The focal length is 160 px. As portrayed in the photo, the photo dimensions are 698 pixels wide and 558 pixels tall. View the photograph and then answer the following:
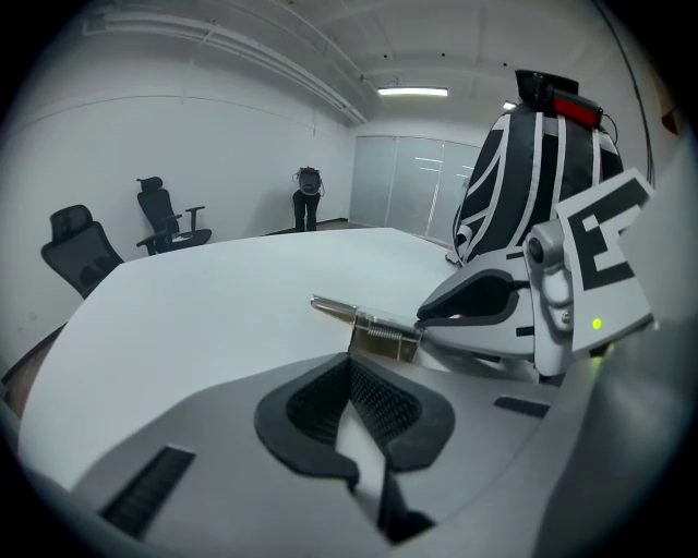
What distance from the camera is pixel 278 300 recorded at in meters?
0.191

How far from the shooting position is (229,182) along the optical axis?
179.2 centimetres

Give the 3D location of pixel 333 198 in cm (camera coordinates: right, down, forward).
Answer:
(-31.7, -192.8, 388.9)

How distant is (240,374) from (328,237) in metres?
0.396

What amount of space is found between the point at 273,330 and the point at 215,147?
8.574ft

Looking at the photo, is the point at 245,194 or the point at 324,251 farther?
the point at 245,194

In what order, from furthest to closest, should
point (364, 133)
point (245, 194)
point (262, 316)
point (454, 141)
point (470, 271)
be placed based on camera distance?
point (364, 133) → point (454, 141) → point (245, 194) → point (262, 316) → point (470, 271)

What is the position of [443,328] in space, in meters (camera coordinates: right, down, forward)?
(0.080, 0.044, 0.119)

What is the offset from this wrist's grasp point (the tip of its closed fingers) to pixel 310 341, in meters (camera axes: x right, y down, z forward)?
(-0.041, 0.008, 0.033)

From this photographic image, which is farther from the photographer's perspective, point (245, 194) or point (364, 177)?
point (364, 177)

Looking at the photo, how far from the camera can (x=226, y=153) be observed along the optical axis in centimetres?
156.5

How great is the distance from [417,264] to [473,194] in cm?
18.8

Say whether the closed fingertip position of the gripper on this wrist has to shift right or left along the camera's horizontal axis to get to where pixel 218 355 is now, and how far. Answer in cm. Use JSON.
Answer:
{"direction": "left", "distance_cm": 11.8}

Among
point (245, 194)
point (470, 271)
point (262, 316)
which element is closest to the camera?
point (470, 271)

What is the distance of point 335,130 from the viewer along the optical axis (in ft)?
9.971

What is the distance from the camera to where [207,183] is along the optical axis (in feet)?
5.064

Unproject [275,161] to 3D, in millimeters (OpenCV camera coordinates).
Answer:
(-1156, -1871, 2255)

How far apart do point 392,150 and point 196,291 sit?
4.423 m

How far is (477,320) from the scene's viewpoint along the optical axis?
100 mm

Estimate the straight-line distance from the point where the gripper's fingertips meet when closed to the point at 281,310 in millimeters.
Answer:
105

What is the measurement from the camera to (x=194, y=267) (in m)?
0.232

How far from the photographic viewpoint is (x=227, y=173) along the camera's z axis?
171.2cm

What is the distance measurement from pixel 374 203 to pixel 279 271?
13.990 ft

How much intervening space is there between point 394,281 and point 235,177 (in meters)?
2.642

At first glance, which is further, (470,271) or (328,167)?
(328,167)

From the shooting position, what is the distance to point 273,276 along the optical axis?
238 millimetres
